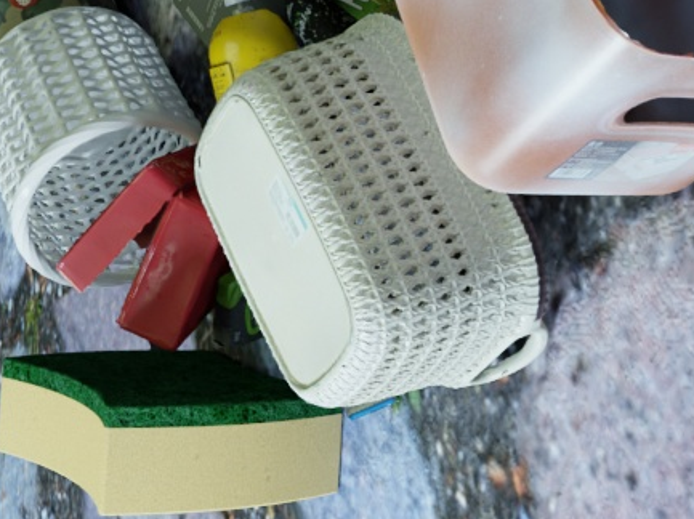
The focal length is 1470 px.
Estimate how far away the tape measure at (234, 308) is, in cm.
120.0
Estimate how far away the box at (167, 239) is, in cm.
118.9
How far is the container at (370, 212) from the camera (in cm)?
94.9
